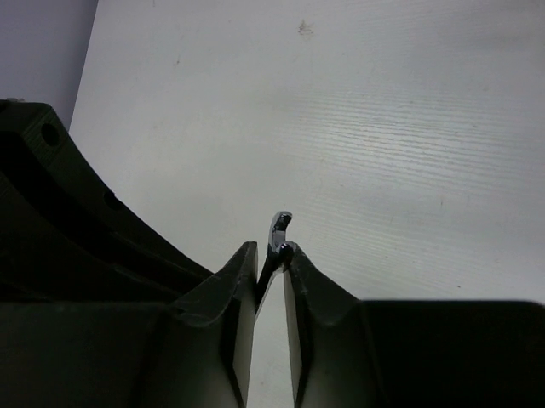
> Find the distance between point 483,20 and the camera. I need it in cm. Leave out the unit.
23.0
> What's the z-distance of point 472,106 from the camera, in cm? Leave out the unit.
22.8
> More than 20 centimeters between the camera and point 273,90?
Yes.
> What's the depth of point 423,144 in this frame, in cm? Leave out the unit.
24.4
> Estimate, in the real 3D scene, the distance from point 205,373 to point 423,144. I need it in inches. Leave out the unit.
9.3
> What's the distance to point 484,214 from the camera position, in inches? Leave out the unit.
8.5
